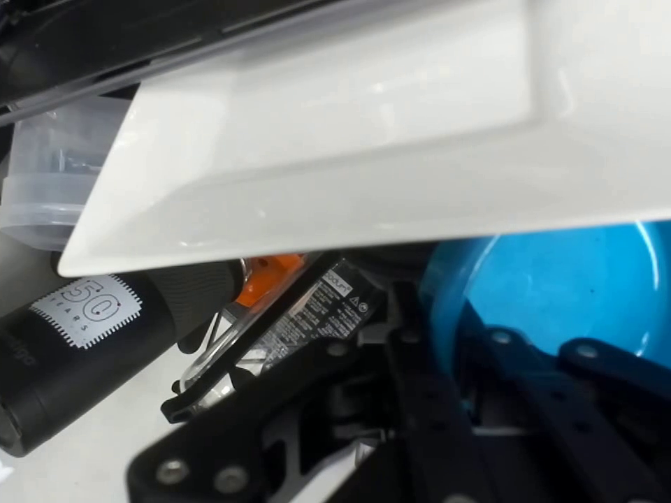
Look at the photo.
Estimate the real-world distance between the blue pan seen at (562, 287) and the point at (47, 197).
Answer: ~21.6 cm.
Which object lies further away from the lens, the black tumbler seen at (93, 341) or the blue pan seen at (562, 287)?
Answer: The black tumbler.
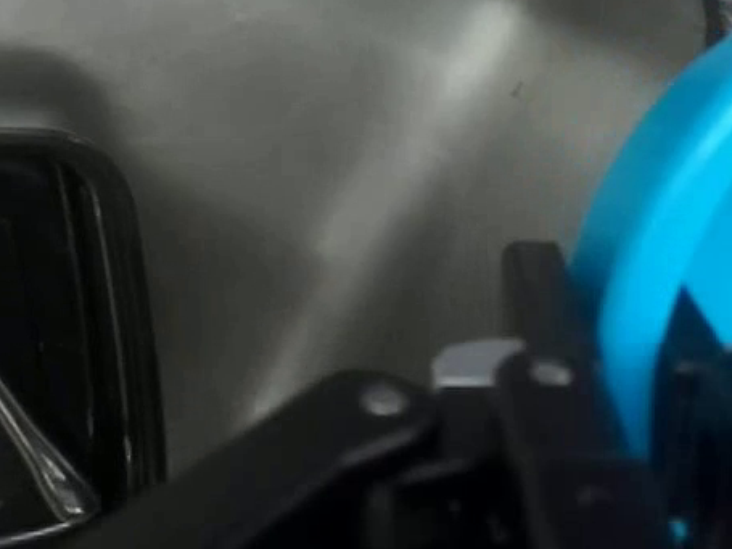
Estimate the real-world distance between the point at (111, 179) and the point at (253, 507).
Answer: ~34.4 cm.
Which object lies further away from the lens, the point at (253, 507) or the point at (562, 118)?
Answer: The point at (562, 118).
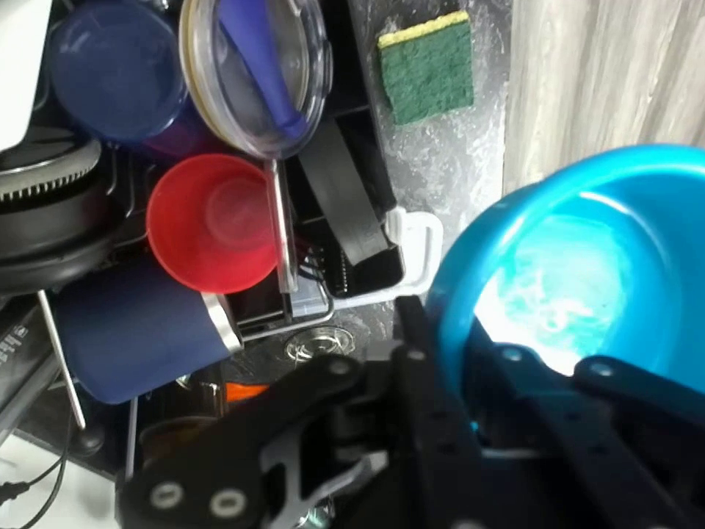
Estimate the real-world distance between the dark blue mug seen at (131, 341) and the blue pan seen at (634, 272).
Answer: ~27.0 cm.
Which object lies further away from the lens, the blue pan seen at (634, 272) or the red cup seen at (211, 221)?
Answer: The red cup.
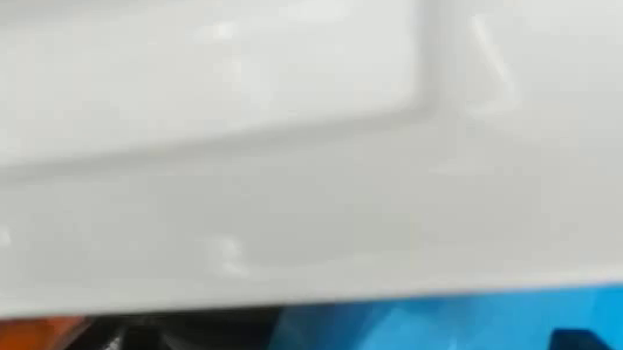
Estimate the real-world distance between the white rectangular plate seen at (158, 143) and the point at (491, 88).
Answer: ~5.6 cm.
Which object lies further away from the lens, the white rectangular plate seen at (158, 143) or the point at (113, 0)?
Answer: The point at (113, 0).
